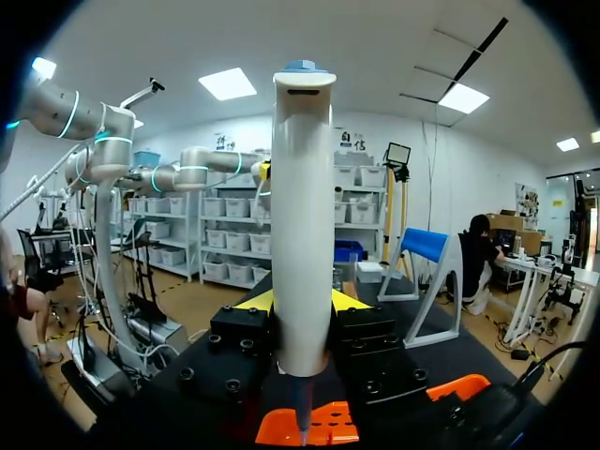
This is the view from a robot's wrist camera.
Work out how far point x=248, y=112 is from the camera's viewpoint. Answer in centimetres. I'd say 275.9 centimetres.
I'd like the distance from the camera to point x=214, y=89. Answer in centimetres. Looks like 197.4 centimetres.
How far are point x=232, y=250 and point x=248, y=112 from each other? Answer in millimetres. It comes to 2149 millimetres.
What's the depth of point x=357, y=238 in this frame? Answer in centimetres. 267.1 centimetres, roughly.
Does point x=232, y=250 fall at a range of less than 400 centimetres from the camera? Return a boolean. true
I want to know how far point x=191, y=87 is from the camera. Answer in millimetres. About 1864 millimetres from the camera.
